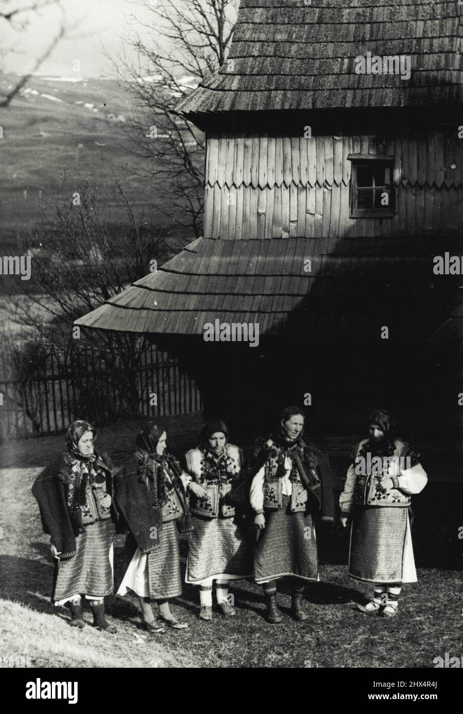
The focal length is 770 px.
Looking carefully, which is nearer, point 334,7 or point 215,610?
point 215,610

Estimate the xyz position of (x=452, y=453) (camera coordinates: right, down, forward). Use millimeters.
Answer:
(2607, 1143, 9102)

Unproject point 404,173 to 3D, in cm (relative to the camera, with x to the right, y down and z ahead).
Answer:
(211, -224, 944)

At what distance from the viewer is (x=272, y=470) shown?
6.16 meters

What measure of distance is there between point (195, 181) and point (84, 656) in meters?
24.0

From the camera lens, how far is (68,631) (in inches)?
230

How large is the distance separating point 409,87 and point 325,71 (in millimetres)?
1061

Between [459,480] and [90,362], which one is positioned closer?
[459,480]

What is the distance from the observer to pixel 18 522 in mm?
9828

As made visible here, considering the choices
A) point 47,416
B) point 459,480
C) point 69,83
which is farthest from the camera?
point 69,83

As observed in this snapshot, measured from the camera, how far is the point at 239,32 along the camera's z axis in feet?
32.7

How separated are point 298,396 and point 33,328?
1657 cm

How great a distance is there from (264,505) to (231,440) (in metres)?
3.23

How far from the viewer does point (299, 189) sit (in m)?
9.63

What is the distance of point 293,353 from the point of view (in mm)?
9055

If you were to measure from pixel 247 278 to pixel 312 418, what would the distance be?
189 centimetres

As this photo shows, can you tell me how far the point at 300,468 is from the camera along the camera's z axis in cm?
617

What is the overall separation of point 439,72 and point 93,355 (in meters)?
10.5

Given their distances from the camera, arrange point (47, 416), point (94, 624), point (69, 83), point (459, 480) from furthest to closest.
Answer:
point (69, 83), point (47, 416), point (459, 480), point (94, 624)

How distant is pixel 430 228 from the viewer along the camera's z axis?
9.41m

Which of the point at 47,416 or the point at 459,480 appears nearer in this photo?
the point at 459,480

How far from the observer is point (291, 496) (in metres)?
6.16

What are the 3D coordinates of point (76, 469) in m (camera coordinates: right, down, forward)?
(-1.17, 0.85, 5.86)
